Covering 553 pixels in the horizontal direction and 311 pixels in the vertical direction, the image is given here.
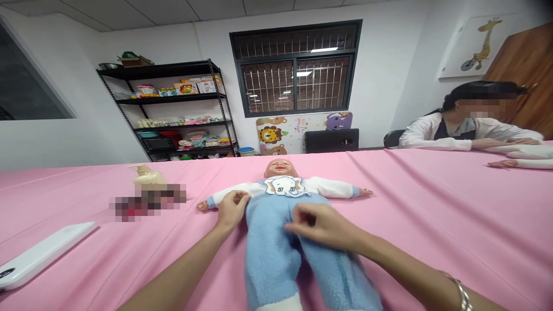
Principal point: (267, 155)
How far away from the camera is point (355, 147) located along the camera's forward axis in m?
2.523

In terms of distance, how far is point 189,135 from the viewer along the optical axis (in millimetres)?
2433

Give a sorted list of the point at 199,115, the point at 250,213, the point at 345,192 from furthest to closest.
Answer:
the point at 199,115 > the point at 345,192 > the point at 250,213

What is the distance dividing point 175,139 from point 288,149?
2007mm

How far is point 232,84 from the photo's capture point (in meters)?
1.995

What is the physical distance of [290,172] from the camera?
432 millimetres

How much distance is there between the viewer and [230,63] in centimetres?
188.5

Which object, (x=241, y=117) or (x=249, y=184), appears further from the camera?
(x=241, y=117)

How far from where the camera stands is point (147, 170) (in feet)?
1.418

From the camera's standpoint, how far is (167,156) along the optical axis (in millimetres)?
2651

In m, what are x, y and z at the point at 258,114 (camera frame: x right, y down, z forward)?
(-0.147, -0.862, 2.205)

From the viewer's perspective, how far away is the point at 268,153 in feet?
7.923

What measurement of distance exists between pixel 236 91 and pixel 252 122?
612 mm

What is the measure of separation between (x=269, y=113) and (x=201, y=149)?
4.680 ft

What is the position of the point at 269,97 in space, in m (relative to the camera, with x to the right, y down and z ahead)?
(0.046, -1.337, 2.409)

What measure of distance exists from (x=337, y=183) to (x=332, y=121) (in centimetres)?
233.8

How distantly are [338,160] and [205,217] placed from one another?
2.145 ft

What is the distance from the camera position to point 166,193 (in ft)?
1.451

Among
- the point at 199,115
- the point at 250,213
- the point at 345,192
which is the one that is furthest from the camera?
the point at 199,115

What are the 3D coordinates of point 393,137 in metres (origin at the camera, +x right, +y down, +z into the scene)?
(1.116, -0.213, 1.224)

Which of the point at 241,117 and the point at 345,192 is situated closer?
the point at 345,192

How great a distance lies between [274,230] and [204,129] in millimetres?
2482
